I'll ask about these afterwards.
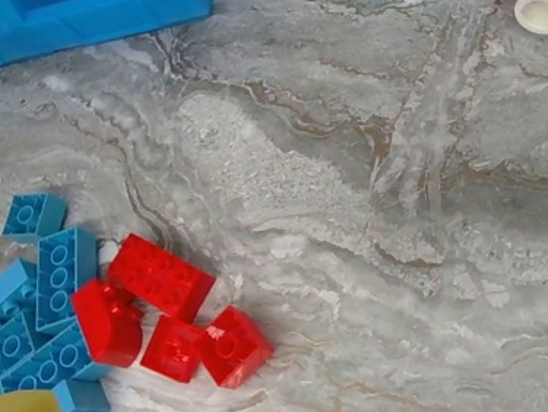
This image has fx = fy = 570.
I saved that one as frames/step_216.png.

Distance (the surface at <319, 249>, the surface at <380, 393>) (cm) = 9.0
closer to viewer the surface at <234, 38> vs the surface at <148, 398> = surface at <148, 398>
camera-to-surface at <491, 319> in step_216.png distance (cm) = 28.5
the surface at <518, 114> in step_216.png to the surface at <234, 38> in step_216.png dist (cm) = 22.0
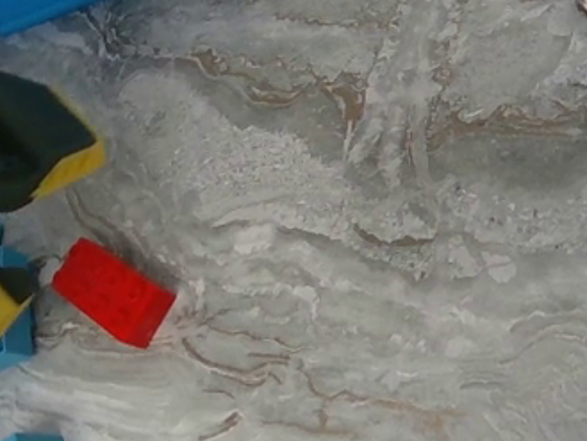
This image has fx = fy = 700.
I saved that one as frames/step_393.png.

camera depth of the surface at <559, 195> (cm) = 29.3
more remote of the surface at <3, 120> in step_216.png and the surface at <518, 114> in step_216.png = surface at <3, 120> in step_216.png
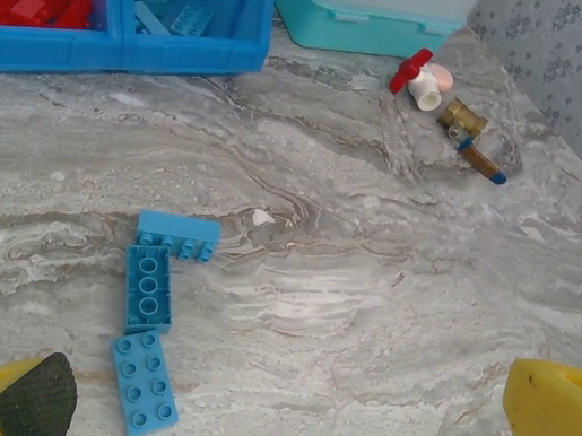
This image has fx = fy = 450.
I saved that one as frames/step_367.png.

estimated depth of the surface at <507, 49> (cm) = 86.5
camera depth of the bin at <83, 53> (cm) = 39.0
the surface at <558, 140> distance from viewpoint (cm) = 72.2
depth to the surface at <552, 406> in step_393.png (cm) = 26.7
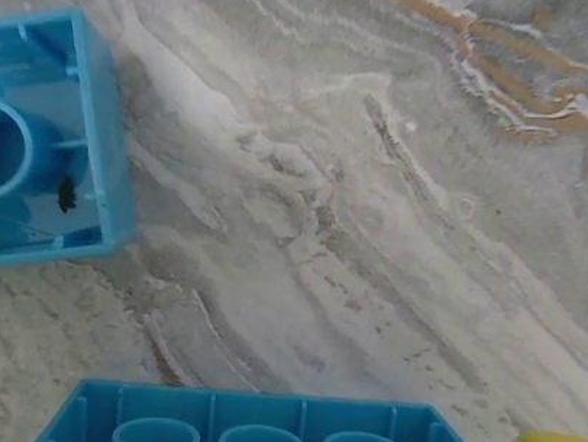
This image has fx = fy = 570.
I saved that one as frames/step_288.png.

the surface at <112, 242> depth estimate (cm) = 7.2
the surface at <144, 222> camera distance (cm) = 9.6
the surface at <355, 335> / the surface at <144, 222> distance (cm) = 4.2
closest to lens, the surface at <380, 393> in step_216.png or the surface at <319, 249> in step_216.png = surface at <380, 393> in step_216.png
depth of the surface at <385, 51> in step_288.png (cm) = 9.9
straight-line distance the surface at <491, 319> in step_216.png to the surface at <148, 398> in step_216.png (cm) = 20.5
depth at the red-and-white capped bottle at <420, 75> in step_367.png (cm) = 60.0
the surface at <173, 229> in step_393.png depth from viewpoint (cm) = 38.1
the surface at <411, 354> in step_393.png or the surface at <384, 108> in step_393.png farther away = surface at <384, 108> in step_393.png
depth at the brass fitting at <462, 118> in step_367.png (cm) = 59.3
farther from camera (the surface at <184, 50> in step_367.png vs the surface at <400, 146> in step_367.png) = surface at <400, 146> in step_367.png
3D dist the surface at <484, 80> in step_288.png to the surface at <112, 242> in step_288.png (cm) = 6.9
